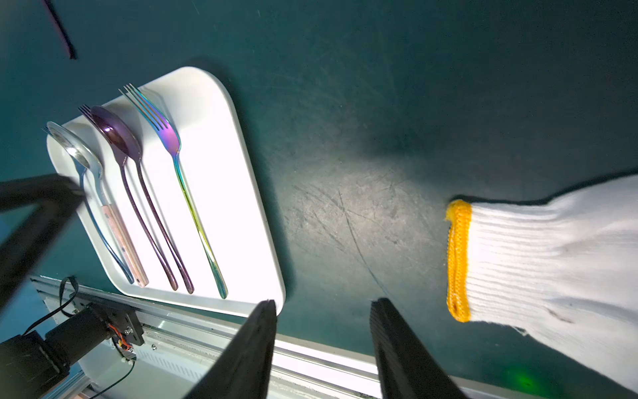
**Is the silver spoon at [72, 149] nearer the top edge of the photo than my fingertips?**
Yes.

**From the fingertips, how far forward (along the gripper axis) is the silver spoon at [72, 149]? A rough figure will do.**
7 inches more.

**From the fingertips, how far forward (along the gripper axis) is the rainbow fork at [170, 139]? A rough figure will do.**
6 inches more.

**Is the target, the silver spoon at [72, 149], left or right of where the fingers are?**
left

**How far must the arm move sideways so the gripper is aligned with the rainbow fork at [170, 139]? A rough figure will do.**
Roughly 6 inches left for the rainbow fork at [170, 139].

